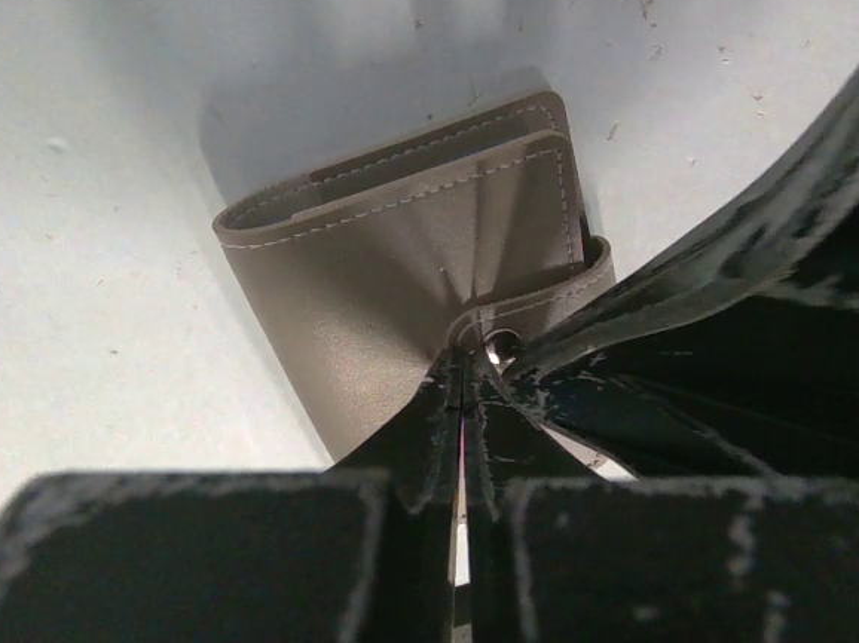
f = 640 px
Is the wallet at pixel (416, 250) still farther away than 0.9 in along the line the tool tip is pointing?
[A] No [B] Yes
A
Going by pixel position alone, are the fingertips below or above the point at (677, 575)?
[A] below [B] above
B
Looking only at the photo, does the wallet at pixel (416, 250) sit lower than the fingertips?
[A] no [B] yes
A
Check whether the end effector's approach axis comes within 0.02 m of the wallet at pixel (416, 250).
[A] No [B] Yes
A
